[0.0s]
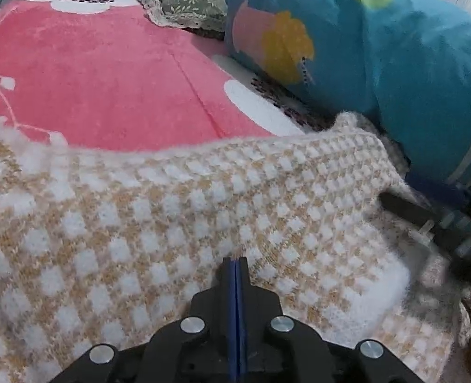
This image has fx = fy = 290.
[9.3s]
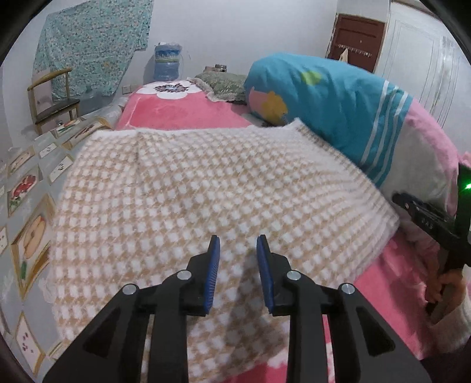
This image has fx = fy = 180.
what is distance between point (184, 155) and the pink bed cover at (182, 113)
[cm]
About 24.8 centimeters
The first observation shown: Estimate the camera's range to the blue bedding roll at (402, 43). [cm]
About 21.9 centimeters
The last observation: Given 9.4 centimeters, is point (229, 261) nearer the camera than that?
No
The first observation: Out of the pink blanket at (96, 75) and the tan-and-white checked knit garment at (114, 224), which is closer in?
The tan-and-white checked knit garment
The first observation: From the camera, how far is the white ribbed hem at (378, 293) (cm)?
About 13.9 centimeters
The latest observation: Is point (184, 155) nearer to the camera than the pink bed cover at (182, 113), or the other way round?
Point (184, 155)
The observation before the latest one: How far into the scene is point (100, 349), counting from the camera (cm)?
About 6.4 centimeters
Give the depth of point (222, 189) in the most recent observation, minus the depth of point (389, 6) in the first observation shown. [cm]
-5.9 centimeters
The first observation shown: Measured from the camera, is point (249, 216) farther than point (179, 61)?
No
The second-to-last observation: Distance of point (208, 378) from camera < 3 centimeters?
No
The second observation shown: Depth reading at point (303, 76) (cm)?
About 31.8 centimeters
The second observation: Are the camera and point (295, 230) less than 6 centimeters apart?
No
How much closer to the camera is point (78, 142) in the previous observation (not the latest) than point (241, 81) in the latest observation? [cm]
43.4 centimeters
